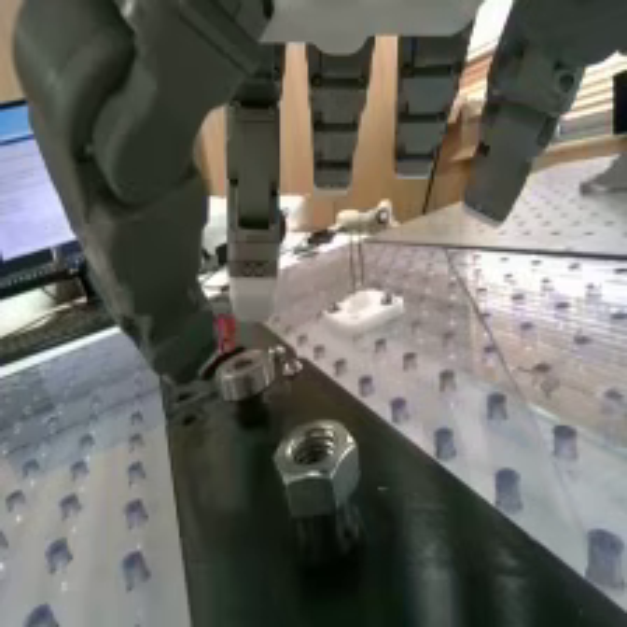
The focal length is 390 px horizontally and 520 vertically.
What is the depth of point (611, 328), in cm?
15.6
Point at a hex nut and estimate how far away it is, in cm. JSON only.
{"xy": [317, 468], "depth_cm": 8.6}
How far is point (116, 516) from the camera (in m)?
0.136
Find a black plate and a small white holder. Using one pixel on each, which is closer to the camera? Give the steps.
Black plate: at (407, 561), depth ≈ 8.4 cm
Small white holder: at (365, 309), depth ≈ 22.9 cm
Depths: 8.4 < 22.9
Closer to the camera: black plate
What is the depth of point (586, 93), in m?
2.217
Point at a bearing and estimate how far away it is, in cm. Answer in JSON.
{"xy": [247, 373], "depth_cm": 14.7}
